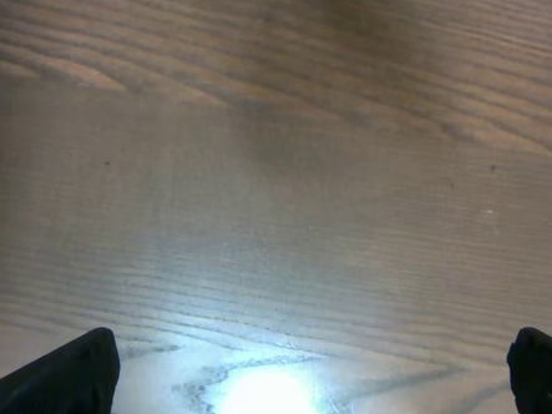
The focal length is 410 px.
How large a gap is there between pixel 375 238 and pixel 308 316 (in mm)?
79

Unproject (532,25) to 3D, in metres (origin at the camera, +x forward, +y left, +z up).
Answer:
(0.316, -0.213, 0.151)

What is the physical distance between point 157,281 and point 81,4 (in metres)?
0.210

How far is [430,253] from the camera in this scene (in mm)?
311

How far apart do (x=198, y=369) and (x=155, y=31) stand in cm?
25.3

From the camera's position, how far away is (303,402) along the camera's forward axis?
30.7 cm

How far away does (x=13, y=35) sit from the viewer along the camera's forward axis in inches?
12.09

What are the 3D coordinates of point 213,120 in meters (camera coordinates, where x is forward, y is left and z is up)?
(0.309, 0.046, 0.065)

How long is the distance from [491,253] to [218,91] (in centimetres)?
25.0

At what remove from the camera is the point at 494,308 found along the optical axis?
0.311m

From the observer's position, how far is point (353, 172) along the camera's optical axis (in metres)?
0.311

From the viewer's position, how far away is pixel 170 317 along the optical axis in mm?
306

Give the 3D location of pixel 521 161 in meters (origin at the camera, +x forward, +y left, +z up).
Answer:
(0.314, -0.201, 0.037)

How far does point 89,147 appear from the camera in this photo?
0.307 metres

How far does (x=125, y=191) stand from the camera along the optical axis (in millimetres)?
307

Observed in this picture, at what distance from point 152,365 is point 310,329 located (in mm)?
120

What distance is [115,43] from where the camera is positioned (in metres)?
0.309

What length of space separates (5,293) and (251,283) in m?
0.174
